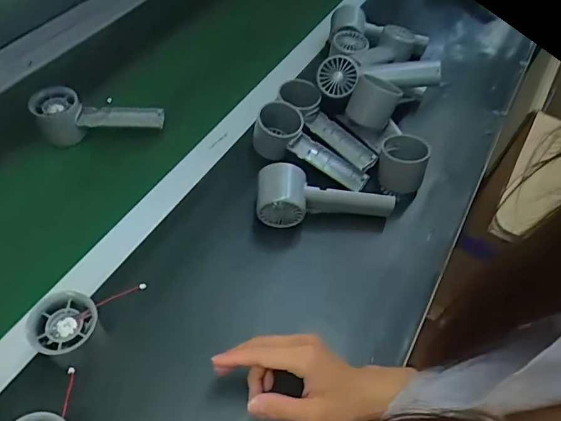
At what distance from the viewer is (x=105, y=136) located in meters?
0.599

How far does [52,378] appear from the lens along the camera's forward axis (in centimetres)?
41.1

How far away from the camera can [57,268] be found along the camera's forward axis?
0.686 metres

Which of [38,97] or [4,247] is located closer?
[38,97]

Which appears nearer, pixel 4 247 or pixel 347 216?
pixel 347 216

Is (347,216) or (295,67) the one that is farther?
(295,67)

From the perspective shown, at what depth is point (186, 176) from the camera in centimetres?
57.2

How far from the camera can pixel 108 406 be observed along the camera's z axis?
1.339ft

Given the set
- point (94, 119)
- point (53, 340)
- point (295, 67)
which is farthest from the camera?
point (295, 67)

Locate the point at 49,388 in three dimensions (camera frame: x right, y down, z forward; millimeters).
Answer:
(-208, 160, 408)

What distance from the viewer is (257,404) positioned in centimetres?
35.3

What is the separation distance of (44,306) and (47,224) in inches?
11.54

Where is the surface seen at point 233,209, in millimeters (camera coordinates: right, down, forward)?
(-54, -1, 518)

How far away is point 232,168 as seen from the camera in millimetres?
563

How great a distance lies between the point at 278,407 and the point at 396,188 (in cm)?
29.7

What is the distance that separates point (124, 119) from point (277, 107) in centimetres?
20.8

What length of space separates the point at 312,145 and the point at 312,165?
1.29 inches

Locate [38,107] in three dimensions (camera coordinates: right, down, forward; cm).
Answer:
(-30.5, -13.0, 57.3)

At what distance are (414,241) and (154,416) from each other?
1.068 feet

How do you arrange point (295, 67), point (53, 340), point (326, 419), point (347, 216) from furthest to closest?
point (295, 67), point (347, 216), point (53, 340), point (326, 419)

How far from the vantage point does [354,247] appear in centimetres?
51.2

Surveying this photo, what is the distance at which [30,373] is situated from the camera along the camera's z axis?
40.6 cm
